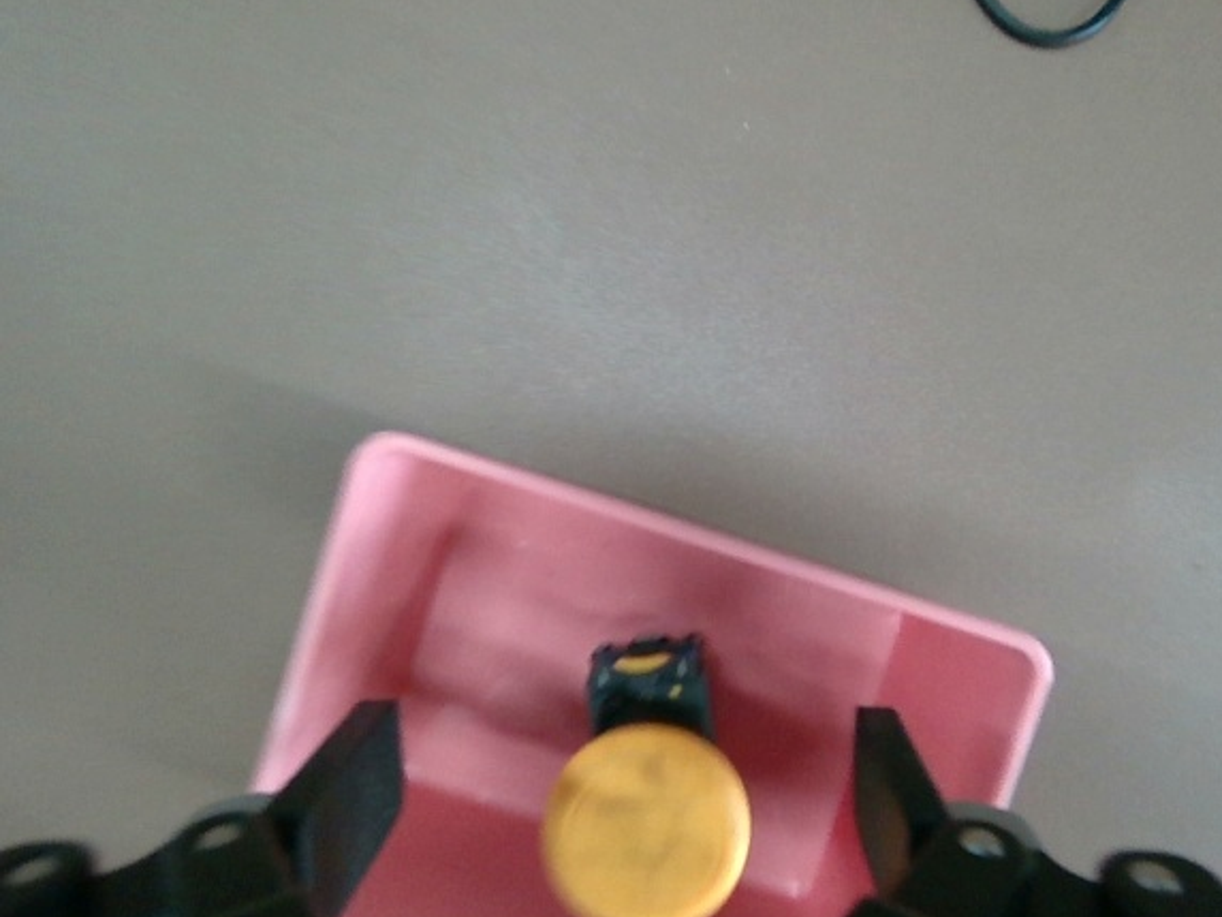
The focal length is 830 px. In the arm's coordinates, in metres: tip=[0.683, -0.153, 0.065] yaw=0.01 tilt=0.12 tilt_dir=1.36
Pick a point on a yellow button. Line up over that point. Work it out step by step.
Yellow button: at (648, 813)
Spot straight below the gripper: (634, 731)
Error right in the image: about 0.003 m
Error up in the image: about -0.013 m
Image right, in the arm's axes = (cos(yaw), sin(yaw)) = (cos(0.01), sin(0.01)) = (1.000, 0.010)
Image up, in the arm's axes = (-sin(yaw), cos(yaw)) = (-0.010, 1.000)
Move = error right * image right + error up * image up = 0.003 * (1.000, 0.010) + (-0.013) * (-0.010, 1.000) = (0.003, -0.013) m
New position = tip + move = (0.683, -0.153) + (0.003, -0.013) = (0.686, -0.166) m
Distance to move = sqrt(0.003^2 + (-0.013)^2) = 0.013 m
Lined up already (within 0.02 m)? 0.013 < 0.02, so yes
